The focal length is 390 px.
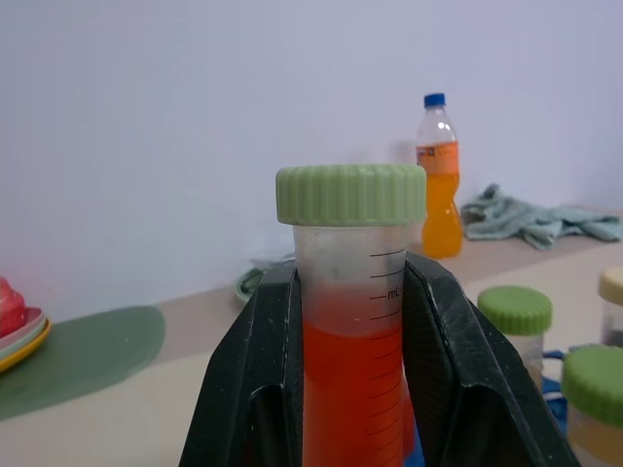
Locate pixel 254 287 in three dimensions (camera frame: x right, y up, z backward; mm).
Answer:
(-80, -72, -537)

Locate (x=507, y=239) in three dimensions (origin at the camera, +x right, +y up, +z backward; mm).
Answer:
(333, -6, -646)

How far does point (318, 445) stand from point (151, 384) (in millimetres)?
334

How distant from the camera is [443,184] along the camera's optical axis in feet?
1.88

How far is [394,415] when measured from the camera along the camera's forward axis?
0.10m

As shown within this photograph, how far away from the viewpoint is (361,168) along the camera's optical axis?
0.246ft

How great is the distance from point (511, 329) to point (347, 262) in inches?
5.48

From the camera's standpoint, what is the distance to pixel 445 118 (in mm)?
571

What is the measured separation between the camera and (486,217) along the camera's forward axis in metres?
0.68

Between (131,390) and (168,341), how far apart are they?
9.3 centimetres

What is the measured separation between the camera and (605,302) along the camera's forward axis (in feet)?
0.67

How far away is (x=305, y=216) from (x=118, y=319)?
1.770 feet

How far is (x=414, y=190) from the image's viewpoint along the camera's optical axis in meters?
0.08

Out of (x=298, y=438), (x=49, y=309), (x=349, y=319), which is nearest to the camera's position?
(x=298, y=438)

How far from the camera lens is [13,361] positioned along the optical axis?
1.331 feet

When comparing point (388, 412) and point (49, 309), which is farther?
point (49, 309)

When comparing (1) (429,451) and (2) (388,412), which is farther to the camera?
(2) (388,412)

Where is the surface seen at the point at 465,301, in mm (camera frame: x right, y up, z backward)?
(29, -12, -72)

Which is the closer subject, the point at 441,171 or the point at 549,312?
the point at 549,312

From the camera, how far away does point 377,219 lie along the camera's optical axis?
0.249ft

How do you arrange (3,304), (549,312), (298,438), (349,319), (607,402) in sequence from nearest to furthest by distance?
(298,438) → (349,319) → (607,402) → (549,312) → (3,304)

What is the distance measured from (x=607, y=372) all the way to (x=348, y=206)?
0.403 feet

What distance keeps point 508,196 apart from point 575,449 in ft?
2.22
